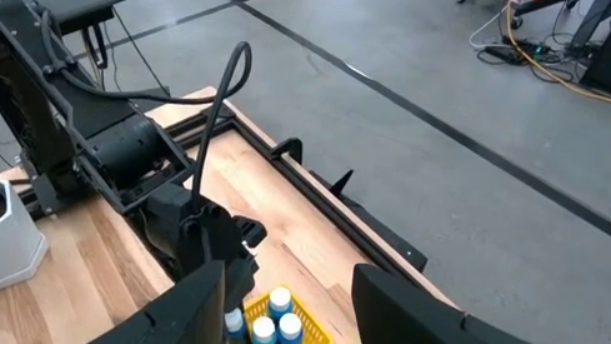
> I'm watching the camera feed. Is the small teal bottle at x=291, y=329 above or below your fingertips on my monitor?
Below.
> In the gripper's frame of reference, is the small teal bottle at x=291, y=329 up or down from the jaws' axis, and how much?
26.1 centimeters down.
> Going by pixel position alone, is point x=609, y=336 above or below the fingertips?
Below.
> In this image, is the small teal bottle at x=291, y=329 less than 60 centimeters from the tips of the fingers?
Yep.
